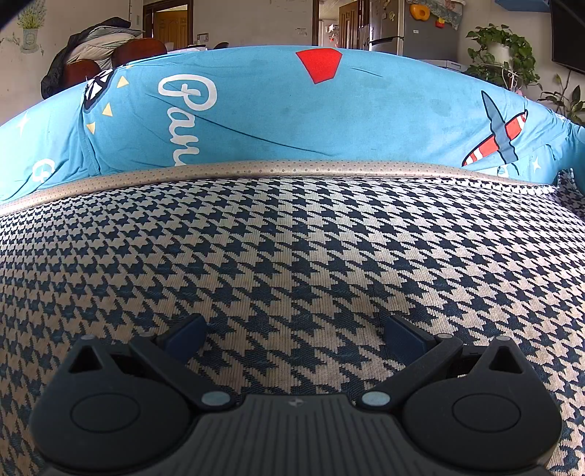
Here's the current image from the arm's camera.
(1) How far is it from the point at 120,262 over to the point at 193,302 (cm)? No need to be exact.
Solution: Roughly 8cm
(2) How far is it from the point at 259,40 over to the point at 333,127 (cm)? No need to be exact.
Solution: Roughly 391cm
(3) How far is it from the point at 407,282 over to the point at 518,326 (cm)? No need to be exact.
Solution: Roughly 9cm
